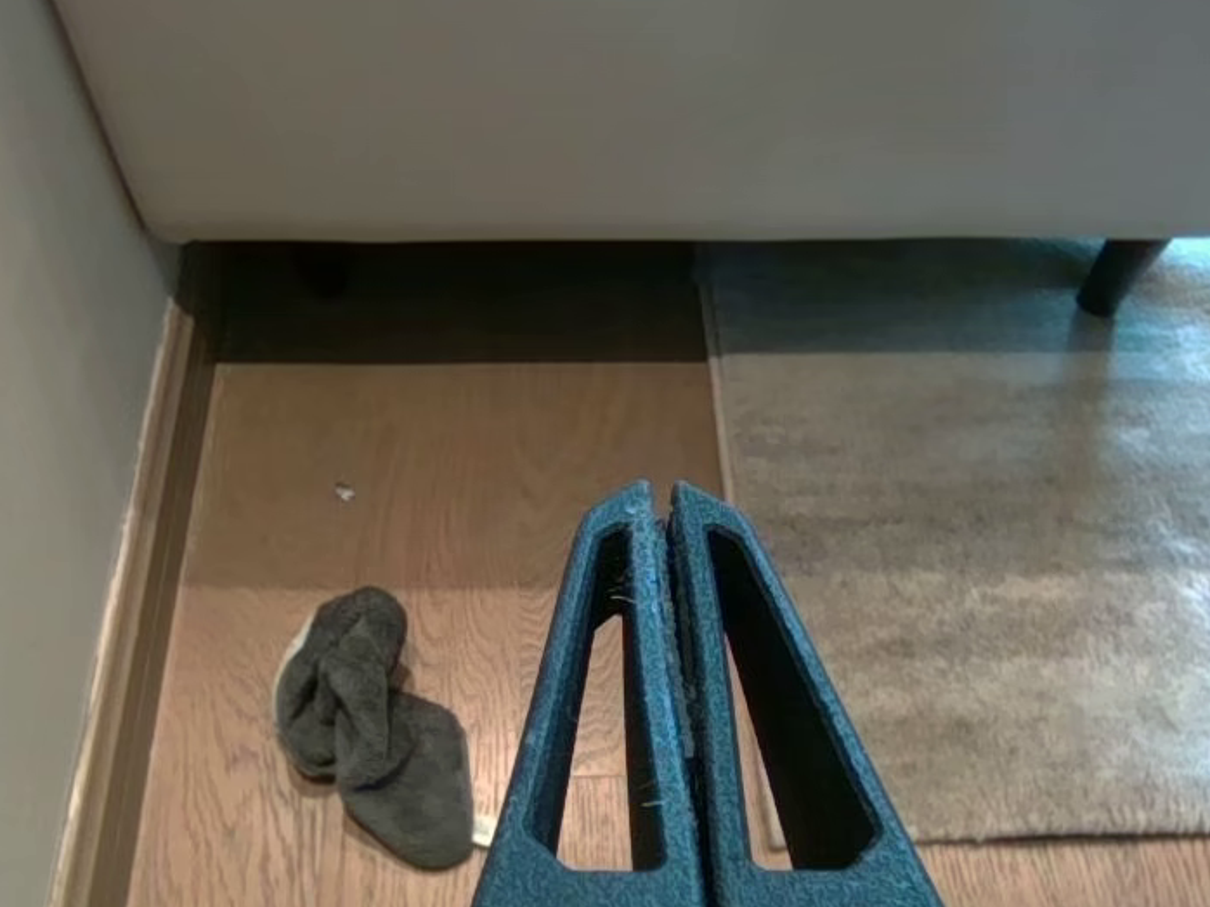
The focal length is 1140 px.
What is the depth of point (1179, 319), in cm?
95.5
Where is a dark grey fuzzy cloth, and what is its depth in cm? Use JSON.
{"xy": [375, 737], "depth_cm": 69.1}
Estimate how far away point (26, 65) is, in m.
0.59
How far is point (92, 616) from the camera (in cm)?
69.3
